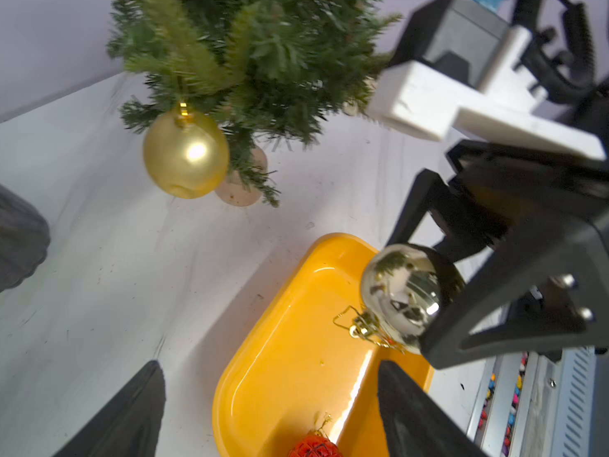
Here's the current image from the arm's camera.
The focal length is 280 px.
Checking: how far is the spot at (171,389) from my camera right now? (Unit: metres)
0.278 m
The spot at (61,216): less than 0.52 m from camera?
Yes
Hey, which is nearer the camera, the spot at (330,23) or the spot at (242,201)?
The spot at (330,23)
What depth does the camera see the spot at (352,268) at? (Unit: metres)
0.379 m
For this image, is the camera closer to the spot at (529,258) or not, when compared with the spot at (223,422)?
Yes
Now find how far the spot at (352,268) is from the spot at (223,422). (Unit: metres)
0.220 m
